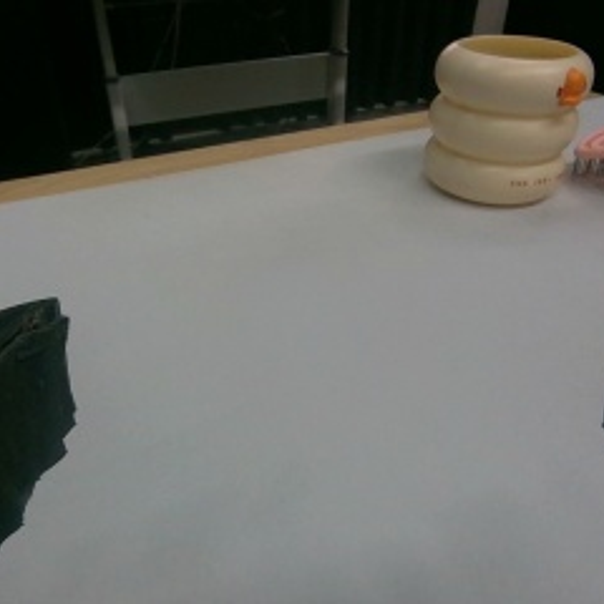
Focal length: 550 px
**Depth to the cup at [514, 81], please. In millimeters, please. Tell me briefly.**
The cup at [514, 81] is at a depth of 340 mm.

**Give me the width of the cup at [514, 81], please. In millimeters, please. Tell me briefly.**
Side to side, the width of the cup at [514, 81] is about 97 mm.

